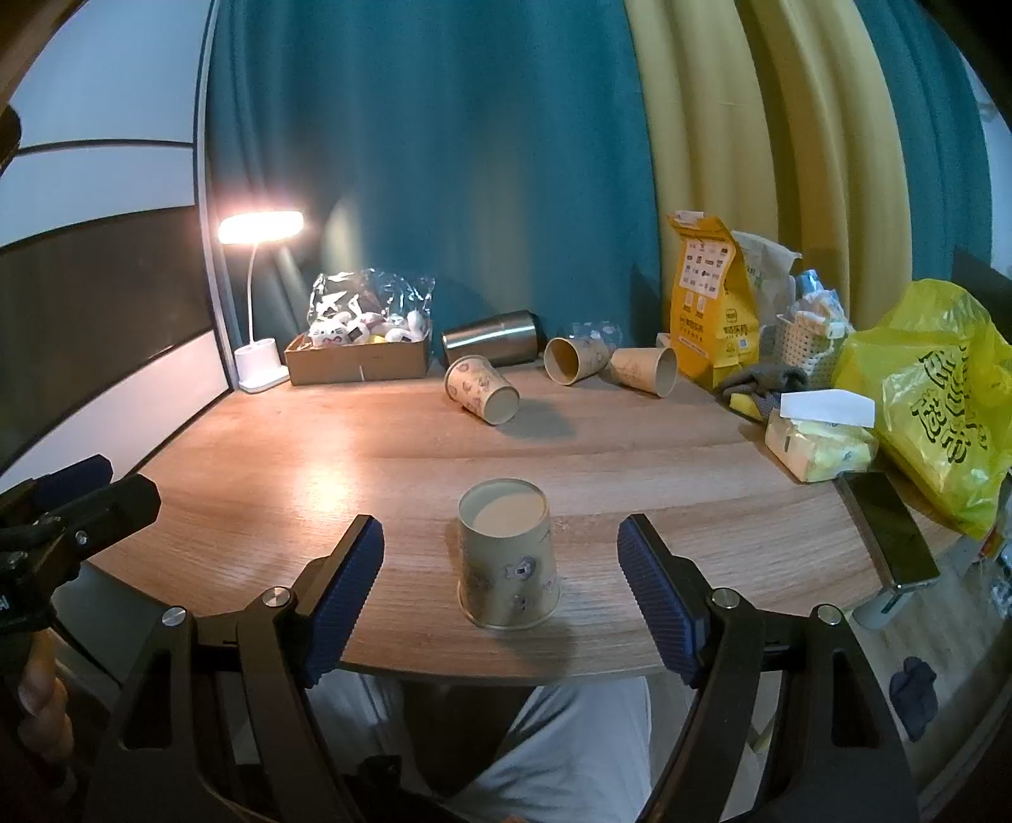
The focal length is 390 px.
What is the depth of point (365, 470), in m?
0.394
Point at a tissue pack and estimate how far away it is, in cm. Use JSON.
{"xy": [821, 436], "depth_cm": 30.1}
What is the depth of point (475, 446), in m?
0.433
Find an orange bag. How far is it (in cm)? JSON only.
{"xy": [711, 304], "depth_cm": 47.9}
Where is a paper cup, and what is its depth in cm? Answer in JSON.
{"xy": [508, 557], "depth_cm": 20.4}
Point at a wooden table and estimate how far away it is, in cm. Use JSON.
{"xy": [380, 456], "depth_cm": 42.0}
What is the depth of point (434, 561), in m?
0.283
